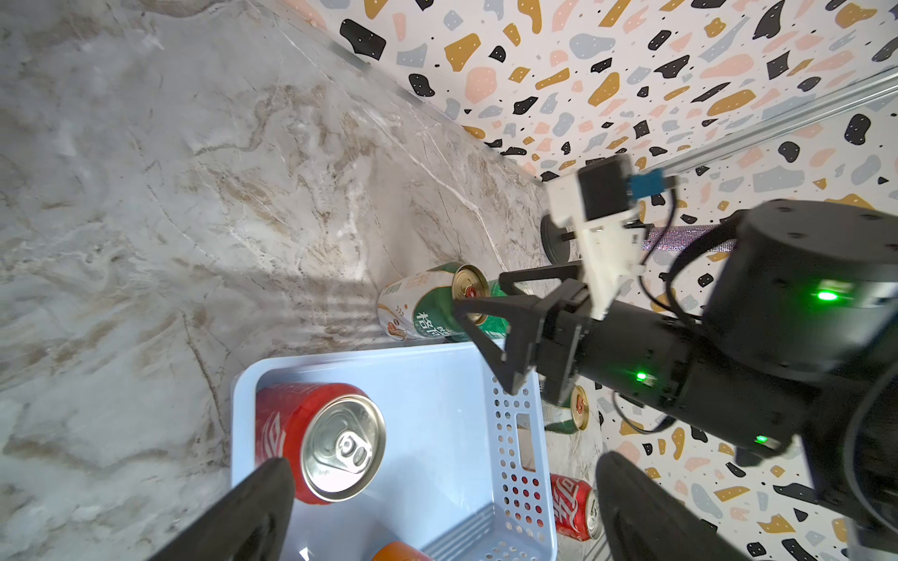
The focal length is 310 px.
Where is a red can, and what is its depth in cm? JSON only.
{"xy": [319, 423], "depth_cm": 17.7}
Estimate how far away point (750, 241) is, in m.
0.135
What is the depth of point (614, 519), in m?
0.085
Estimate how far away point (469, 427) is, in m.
0.419
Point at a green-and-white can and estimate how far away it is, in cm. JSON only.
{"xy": [416, 300], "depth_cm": 29.5}
